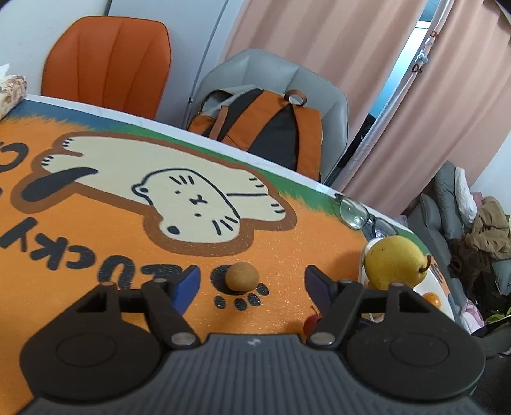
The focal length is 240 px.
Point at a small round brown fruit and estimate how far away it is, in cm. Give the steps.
Position in the image: (242, 277)
Edges: (225, 277), (258, 277)
Size in pixels = 258 - 225 = 33 px
Actual size ≈ 2.7 cm
Depth = focal length · actual size / size in pixels = 240 · 2.7 / 33 = 19.6 cm
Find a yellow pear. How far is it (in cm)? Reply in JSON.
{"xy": [394, 260], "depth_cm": 19.3}
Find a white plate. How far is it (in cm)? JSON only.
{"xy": [430, 284], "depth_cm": 27.2}
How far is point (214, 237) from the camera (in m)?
0.23
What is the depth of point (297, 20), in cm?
96.6
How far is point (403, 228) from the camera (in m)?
0.45
